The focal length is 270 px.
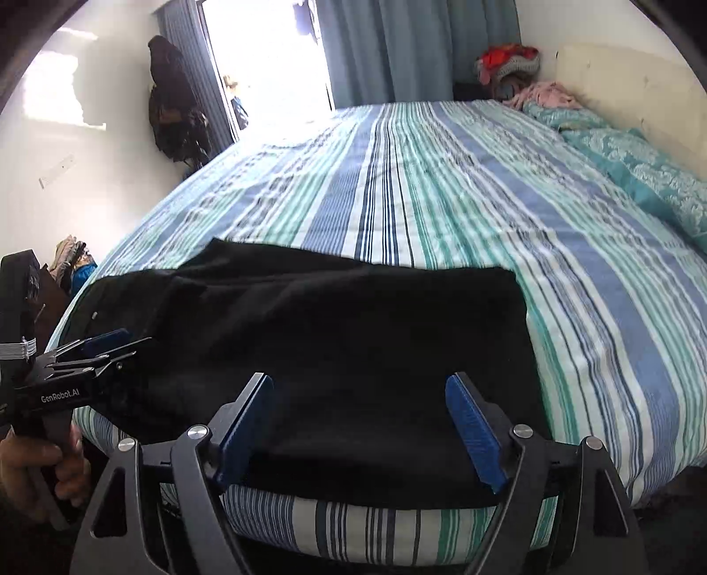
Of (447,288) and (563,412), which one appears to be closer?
(563,412)

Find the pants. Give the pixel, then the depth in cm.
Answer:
[345,336], 19.8 cm

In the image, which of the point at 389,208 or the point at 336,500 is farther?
the point at 389,208

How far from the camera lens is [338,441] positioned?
146mm

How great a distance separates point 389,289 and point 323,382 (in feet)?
0.278

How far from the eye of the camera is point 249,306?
0.721 ft

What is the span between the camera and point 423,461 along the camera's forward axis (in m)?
0.130

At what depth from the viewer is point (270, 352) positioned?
198 millimetres

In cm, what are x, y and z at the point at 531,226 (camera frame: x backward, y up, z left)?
(-29.8, 10.3, -23.2)

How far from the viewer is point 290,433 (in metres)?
0.152

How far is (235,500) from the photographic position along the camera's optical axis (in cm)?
13.0

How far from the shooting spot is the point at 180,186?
0.794m

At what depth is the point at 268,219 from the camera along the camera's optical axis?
0.396m

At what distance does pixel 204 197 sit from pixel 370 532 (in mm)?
740

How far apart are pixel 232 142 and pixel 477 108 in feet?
7.434

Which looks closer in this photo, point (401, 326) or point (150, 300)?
point (401, 326)

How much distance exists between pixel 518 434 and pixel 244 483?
0.158m

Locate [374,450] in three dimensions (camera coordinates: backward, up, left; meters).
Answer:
(-0.139, -0.083, -0.010)
